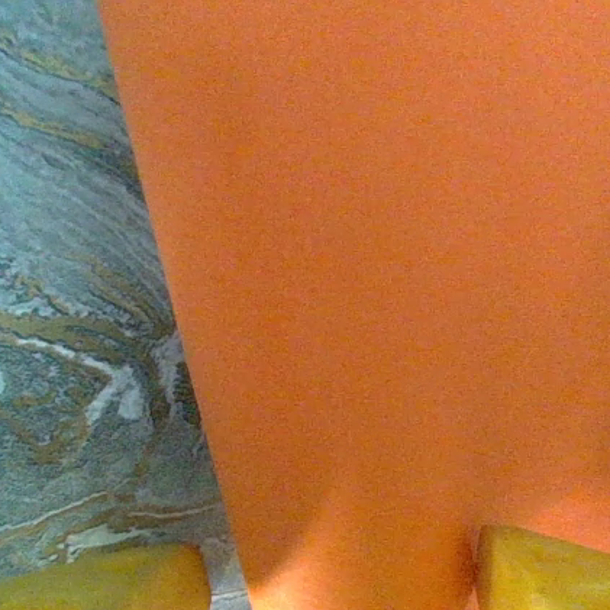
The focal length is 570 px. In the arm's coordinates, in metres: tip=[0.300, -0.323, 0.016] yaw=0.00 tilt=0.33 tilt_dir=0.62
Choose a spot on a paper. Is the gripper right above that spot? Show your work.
Paper: at (428, 287)
Where the gripper would land: (326, 559)
Gap right in the image ≈ 0.015 m
Gap up in the image ≈ 0.045 m
Image right, in the arm's axes = (cos(yaw), sin(yaw)) = (cos(0.00), sin(0.00)) = (1.000, 0.000)
Image up, in the arm's axes = (-sin(yaw), cos(yaw)) = (0.000, 1.000)
Move = gap right * image right + gap up * image up = 0.015 * (1.000, 0.000) + 0.045 * (0.000, 1.000) = (0.015, 0.045) m
Goal = tip + move = (0.300, -0.323) + (0.015, 0.045) = (0.315, -0.278) m
Distance to move = sqrt(0.015^2 + 0.045^2) = 0.047 m
Lined up (within 0.02 m)? 0.047 >= 0.02, so no
